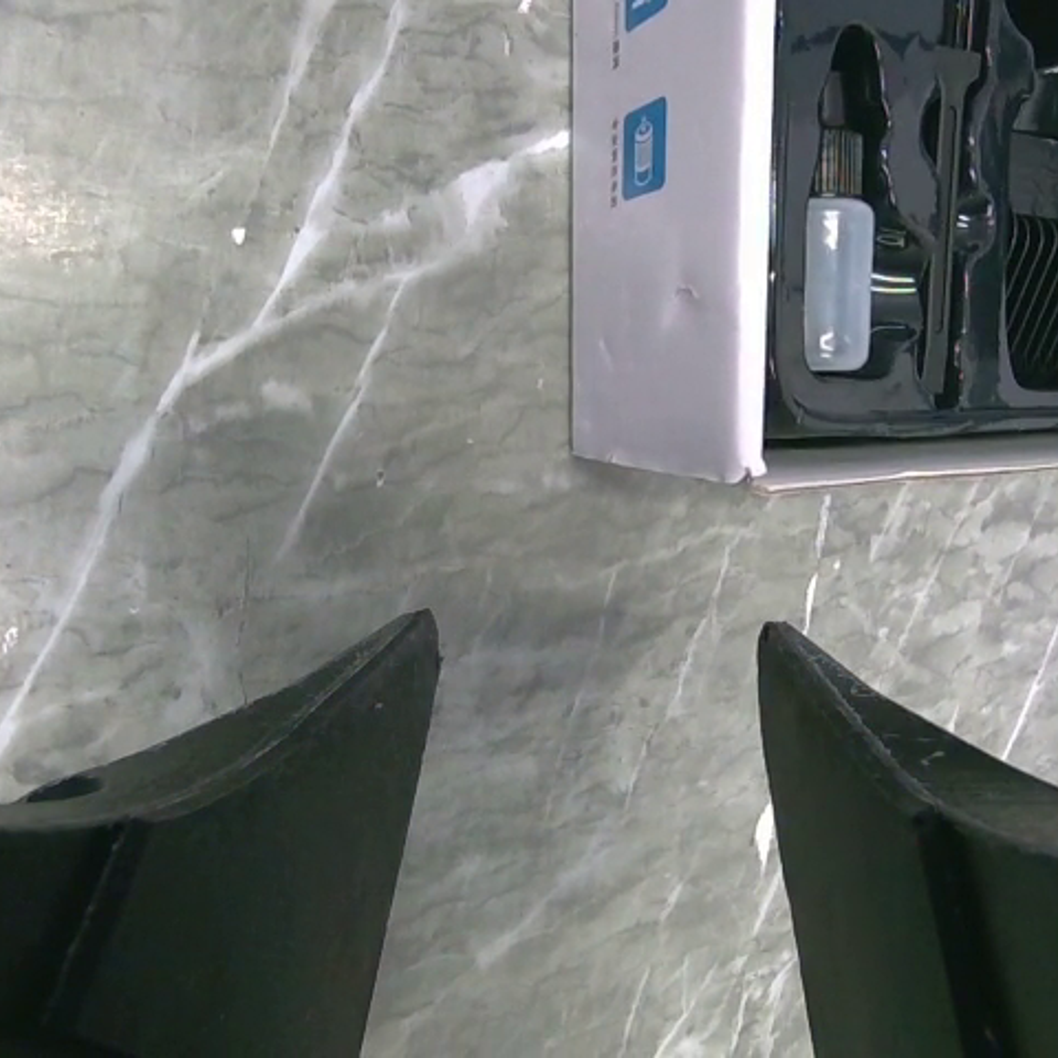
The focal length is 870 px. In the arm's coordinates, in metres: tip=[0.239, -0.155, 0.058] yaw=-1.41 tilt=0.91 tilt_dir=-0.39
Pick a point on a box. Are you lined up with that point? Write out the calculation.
Box: pixel (673, 76)
Going straight down, the gripper lands at: (480, 588)
Error right in the picture ≈ 0.017 m
Error up in the picture ≈ 0.096 m
Picture right, in the arm's axes = (cos(yaw), sin(yaw)) = (cos(-1.41), sin(-1.41)) = (0.160, -0.987)
Picture up, in the arm's axes = (-sin(yaw), cos(yaw)) = (0.987, 0.160)
Move = error right × picture right + error up × picture up = 0.017 × (0.160, -0.987) + 0.096 × (0.987, 0.160) = (0.097, -0.001) m
Target = tip + move = (0.239, -0.155) + (0.097, -0.001) = (0.336, -0.156) m
Length of the move = √(0.097² + (-0.001)²) = 0.097 m
Lined up (within 0.02 m)? 0.097 ≥ 0.02, so no
